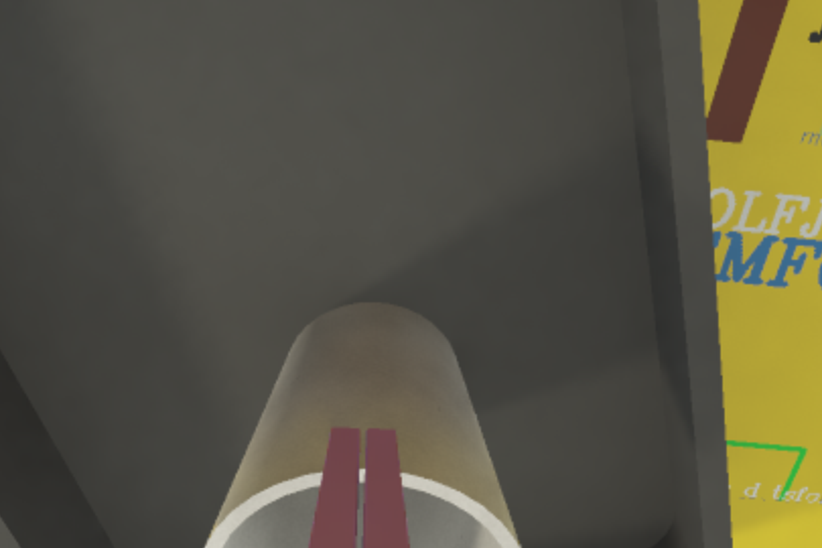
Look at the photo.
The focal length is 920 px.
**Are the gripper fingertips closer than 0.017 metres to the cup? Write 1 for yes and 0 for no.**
0

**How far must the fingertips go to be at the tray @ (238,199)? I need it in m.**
0.100 metres

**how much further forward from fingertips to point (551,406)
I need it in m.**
0.093 metres

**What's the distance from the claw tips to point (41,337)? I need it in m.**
0.135 metres

